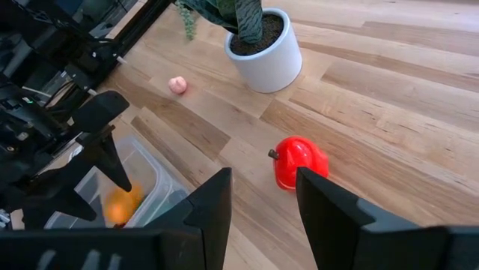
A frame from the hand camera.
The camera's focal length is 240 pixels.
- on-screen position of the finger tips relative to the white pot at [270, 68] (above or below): below
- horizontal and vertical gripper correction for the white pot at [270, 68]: right: 2.5 cm / up: 2.6 cm
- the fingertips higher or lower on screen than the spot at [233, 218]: higher
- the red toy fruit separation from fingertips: 14.5 cm
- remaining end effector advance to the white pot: 23.7 cm
